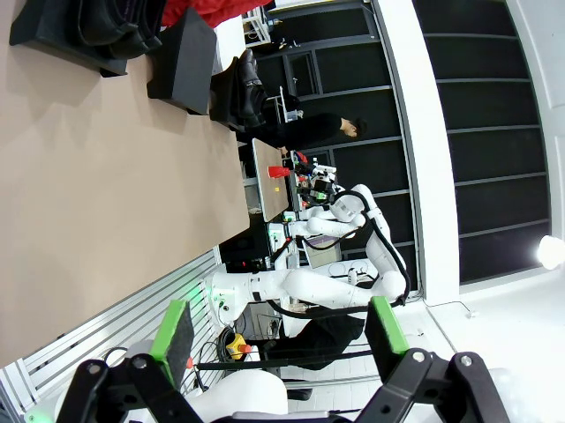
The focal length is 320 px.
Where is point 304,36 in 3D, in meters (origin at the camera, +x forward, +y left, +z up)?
(4.851, -0.374, 3.061)

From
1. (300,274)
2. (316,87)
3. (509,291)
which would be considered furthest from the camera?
(316,87)

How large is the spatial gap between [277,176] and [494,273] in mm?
4038

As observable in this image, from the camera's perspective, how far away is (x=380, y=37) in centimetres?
454.3

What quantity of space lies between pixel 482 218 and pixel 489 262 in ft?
2.367

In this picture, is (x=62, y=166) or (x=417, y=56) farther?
(x=417, y=56)

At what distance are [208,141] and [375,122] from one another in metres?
4.332

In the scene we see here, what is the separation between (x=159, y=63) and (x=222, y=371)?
3.175ft

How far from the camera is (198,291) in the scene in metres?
1.058

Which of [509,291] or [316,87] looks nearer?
[509,291]

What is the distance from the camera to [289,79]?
5.043m

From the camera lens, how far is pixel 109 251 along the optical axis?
476mm

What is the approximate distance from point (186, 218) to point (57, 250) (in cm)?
43.0

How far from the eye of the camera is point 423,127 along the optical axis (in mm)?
4278

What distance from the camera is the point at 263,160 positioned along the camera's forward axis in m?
2.359

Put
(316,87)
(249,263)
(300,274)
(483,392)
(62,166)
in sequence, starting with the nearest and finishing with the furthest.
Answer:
1. (483,392)
2. (62,166)
3. (300,274)
4. (249,263)
5. (316,87)

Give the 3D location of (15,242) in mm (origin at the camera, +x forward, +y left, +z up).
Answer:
(288, 321, -32)

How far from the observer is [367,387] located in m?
2.798

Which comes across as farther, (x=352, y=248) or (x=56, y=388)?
(x=352, y=248)

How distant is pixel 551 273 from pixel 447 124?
314.9 cm

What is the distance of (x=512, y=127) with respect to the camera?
12.853 feet

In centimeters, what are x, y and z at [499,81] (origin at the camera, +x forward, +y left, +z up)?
(386.5, -338.6, 210.7)

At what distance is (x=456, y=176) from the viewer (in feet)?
13.983
